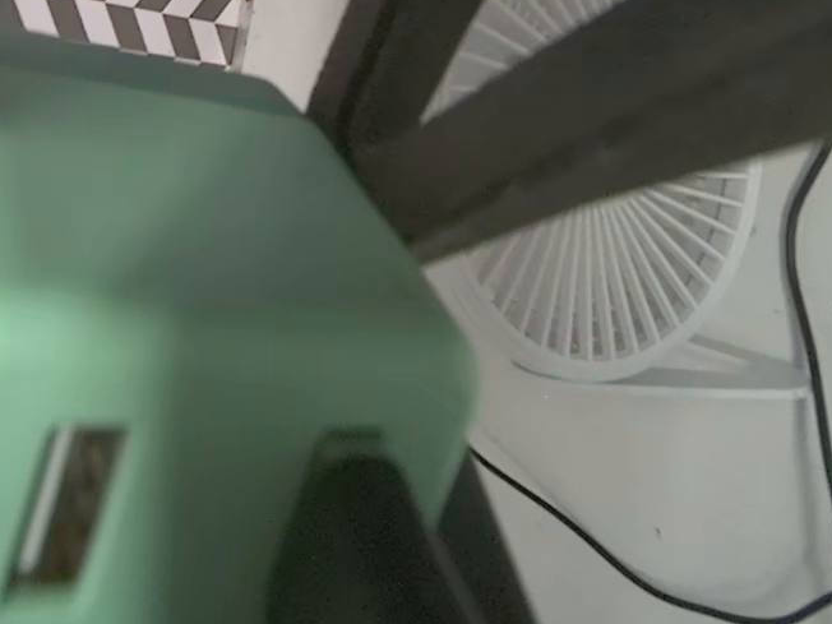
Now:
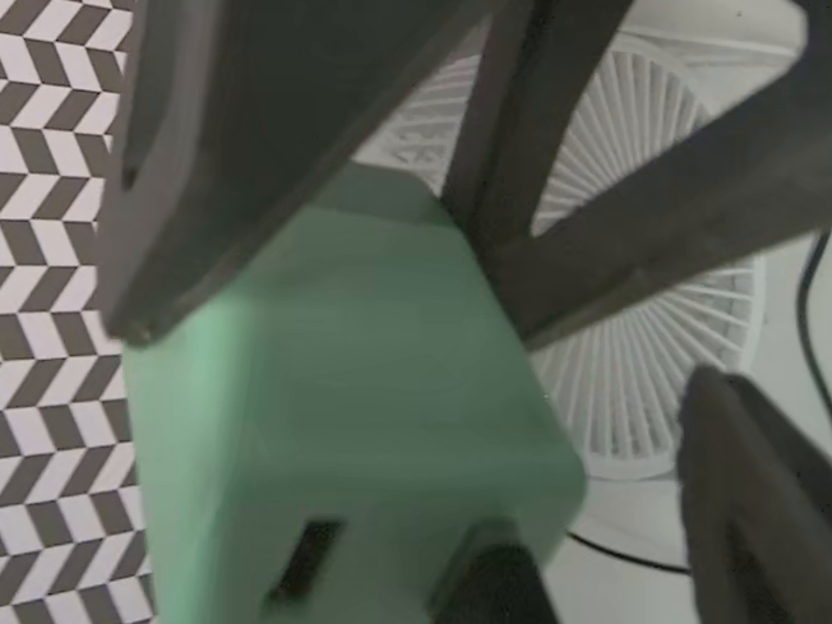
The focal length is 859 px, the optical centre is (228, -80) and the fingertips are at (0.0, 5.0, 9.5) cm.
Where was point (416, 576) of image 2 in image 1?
[249, 524]
